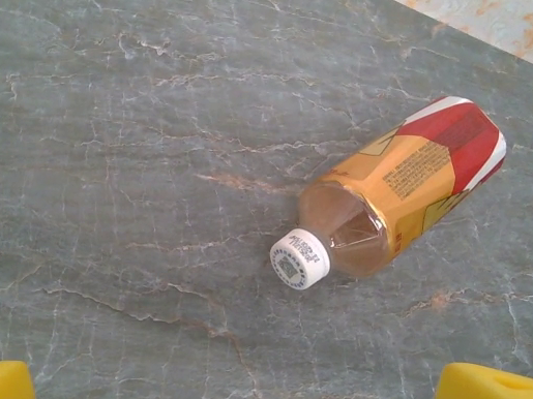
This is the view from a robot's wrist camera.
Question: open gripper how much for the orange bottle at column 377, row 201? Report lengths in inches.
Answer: About 2.3 in

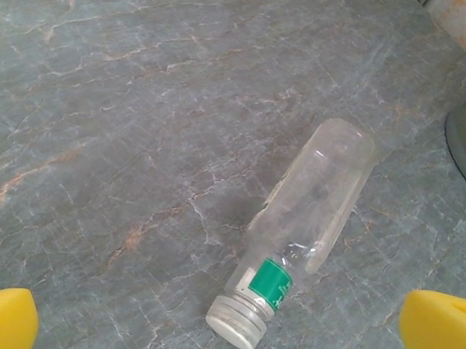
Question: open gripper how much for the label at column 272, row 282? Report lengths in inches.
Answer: About 1.0 in

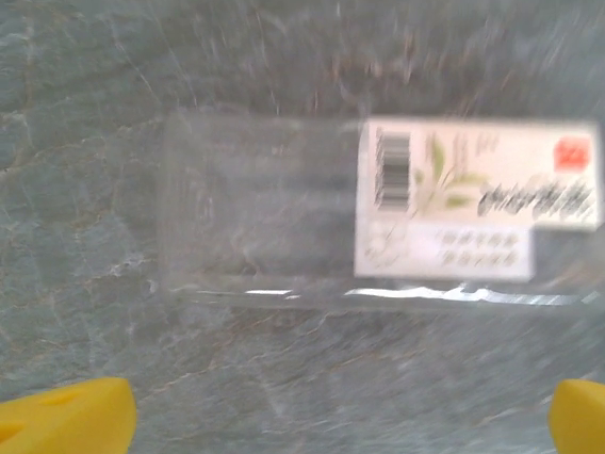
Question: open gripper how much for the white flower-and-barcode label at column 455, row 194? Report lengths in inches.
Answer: About 2.8 in

